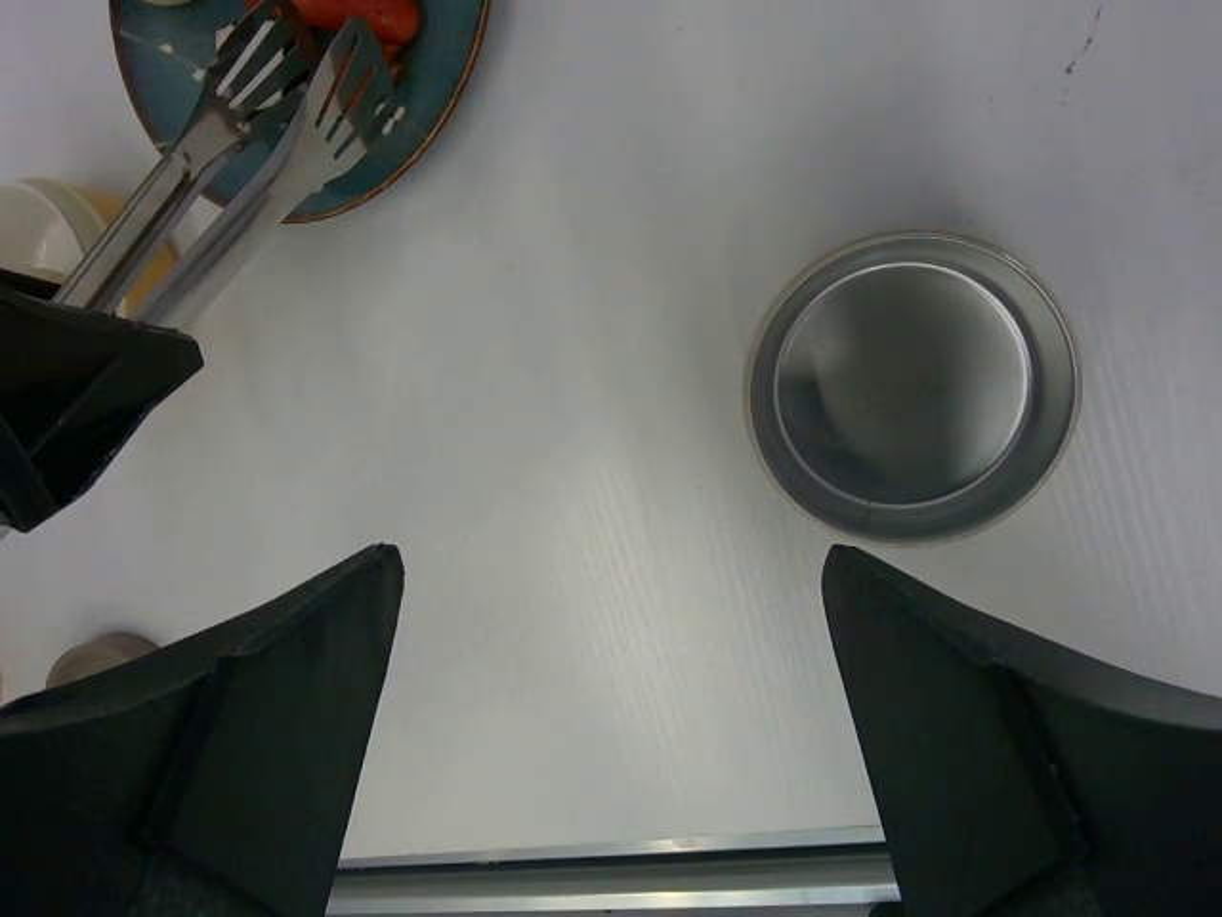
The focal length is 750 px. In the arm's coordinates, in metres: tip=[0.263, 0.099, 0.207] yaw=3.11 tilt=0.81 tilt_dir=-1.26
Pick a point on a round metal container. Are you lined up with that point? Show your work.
Round metal container: pixel (911, 386)
Spot straight below the gripper: (757, 465)
Error right in the picture: about 0.060 m
Error up in the picture: about 0.033 m
Picture right, in the arm's axes = (cos(yaw), sin(yaw)) = (cos(3.11), sin(3.11)) = (-1.000, 0.032)
Picture up, in the arm's axes = (-sin(yaw), cos(yaw)) = (-0.032, -1.000)
Move = error right * picture right + error up * picture up = 0.060 * (-1.000, 0.032) + 0.033 * (-0.032, -1.000) = (-0.061, -0.031) m
Goal = tip + move = (0.263, 0.099) + (-0.061, -0.031) = (0.202, 0.068) m
Length of the move = sqrt((-0.061)^2 + (-0.031)^2) = 0.068 m
Lined up (within 0.02 m)? 0.068 >= 0.02, so no
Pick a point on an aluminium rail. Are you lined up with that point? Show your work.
Aluminium rail: pixel (611, 877)
Spot straight below the gripper: (757, 465)
Error right in the picture: about -0.076 m
Error up in the picture: about -0.222 m
Picture right, in the arm's axes = (cos(yaw), sin(yaw)) = (cos(3.11), sin(3.11)) = (-1.000, 0.032)
Picture up, in the arm's axes = (-sin(yaw), cos(yaw)) = (-0.032, -1.000)
Move = error right * picture right + error up * picture up = -0.076 * (-1.000, 0.032) + (-0.222) * (-0.032, -1.000) = (0.083, 0.220) m
Goal = tip + move = (0.263, 0.099) + (0.083, 0.220) = (0.346, 0.319) m
Length of the move = sqrt(0.083^2 + 0.220^2) = 0.235 m
Lined up (within 0.02 m)? 0.235 >= 0.02, so no
